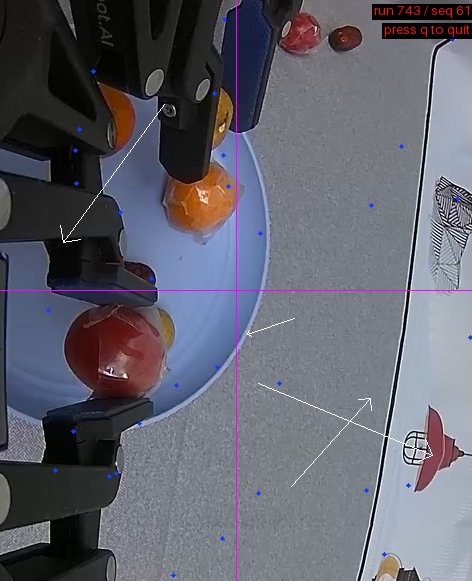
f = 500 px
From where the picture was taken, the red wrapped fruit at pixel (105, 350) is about 5.1 inches away.
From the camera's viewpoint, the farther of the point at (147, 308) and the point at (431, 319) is the point at (431, 319).
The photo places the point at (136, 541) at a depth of 9.7 inches.
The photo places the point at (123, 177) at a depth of 10.0 inches.
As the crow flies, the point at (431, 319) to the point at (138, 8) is 16.6 inches.
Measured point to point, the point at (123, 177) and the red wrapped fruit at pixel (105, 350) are 5.8 inches apart.
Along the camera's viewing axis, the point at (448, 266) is 18.4 inches out.
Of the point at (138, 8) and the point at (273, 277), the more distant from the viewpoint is the point at (273, 277).
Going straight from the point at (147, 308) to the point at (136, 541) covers 6.7 inches.
